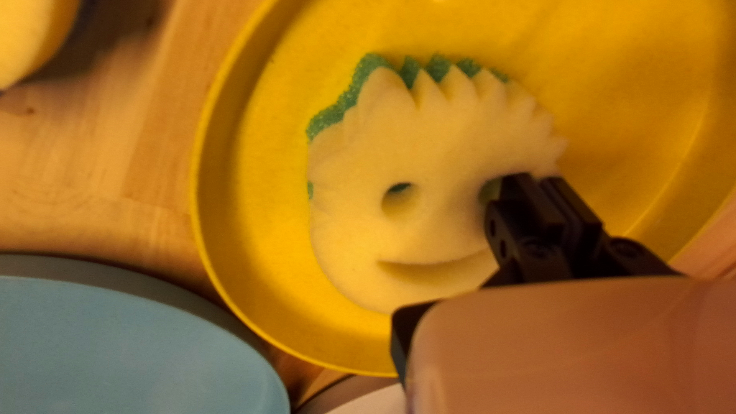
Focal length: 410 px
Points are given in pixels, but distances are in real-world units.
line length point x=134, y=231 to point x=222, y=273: 4 centimeters.
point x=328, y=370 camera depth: 27 centimeters.
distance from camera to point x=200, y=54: 14 centimeters.
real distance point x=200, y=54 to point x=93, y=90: 4 centimeters.
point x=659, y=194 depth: 22 centimeters.
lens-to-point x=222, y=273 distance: 17 centimeters.
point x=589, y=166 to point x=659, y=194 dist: 5 centimeters.
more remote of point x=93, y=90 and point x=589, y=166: Point x=589, y=166.
